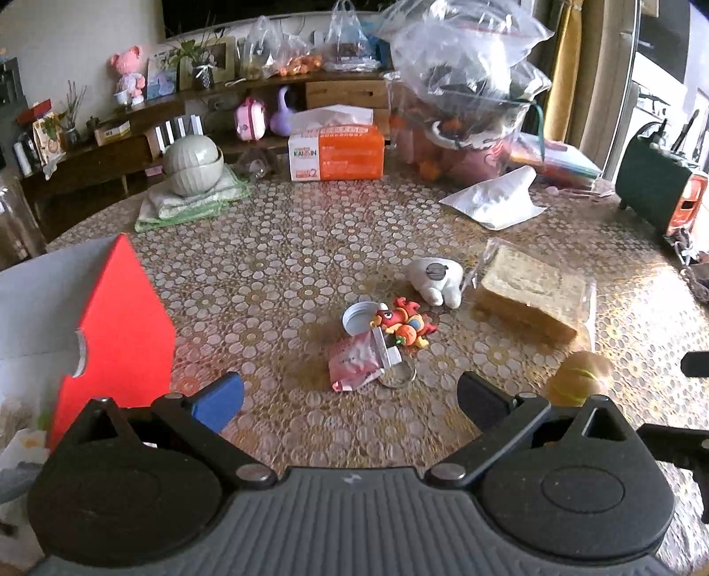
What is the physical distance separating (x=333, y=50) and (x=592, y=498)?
177.8 centimetres

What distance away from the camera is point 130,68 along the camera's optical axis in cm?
120.4

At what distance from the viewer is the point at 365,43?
1.289 m

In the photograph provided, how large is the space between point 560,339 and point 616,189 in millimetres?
423

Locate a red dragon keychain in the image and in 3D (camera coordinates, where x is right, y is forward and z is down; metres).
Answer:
[405, 324], at (0.040, 0.245, 0.022)

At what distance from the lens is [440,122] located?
1.345 feet

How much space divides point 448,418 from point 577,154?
0.568 metres

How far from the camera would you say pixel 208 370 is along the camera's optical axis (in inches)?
9.25

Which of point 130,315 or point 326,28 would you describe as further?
point 326,28

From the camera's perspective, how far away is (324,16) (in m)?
1.244

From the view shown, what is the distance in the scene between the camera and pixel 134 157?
139.2 centimetres

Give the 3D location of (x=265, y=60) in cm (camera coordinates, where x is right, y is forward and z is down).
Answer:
(-39.5, 121.0, -107.2)

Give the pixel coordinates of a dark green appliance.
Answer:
[656, 186]

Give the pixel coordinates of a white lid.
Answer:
[358, 317]

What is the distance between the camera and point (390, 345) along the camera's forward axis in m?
0.247

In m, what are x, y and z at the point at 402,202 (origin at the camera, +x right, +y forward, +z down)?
(0.064, 0.408, -0.117)

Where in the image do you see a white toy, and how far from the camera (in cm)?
(436, 277), 27.3 cm

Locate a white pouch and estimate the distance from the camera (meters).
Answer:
(491, 200), 0.387 meters

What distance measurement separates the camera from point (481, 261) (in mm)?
321

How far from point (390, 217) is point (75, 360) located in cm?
37.4

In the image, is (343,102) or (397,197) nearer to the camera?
(397,197)

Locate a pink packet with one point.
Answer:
[355,361]

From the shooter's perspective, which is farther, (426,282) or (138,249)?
(138,249)
